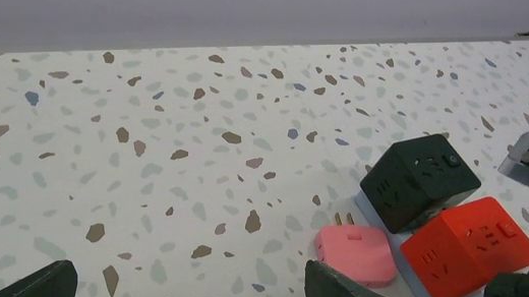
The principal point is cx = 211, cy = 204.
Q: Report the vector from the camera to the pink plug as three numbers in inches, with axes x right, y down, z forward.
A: (5.1, 1.6, 13.8)
